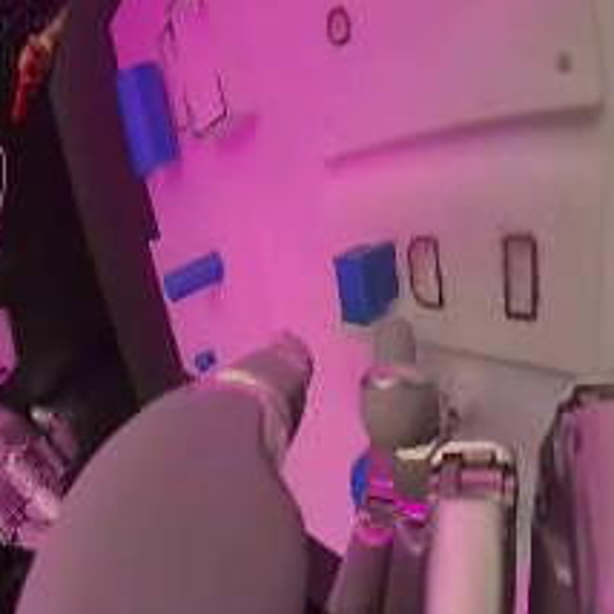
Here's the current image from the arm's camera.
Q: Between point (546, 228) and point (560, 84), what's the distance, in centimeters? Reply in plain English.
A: The vector from point (546, 228) to point (560, 84) has a length of 3.6 cm.
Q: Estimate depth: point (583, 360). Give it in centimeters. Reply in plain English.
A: The picture puts point (583, 360) at a depth of 10.8 cm.
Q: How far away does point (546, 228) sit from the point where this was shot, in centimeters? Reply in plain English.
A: The picture puts point (546, 228) at a depth of 11.1 cm.
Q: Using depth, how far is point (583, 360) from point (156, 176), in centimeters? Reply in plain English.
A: The actual distance between point (583, 360) and point (156, 176) is close to 30.1 cm.
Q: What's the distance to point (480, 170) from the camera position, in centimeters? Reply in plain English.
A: The camera depth at point (480, 170) is 12.4 cm.
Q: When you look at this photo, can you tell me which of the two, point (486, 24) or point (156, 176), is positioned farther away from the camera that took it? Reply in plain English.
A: Of the two, point (486, 24) and point (156, 176), the farther is point (156, 176).
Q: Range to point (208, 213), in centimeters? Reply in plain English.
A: Looking through the camera, point (208, 213) is about 25.3 cm away.
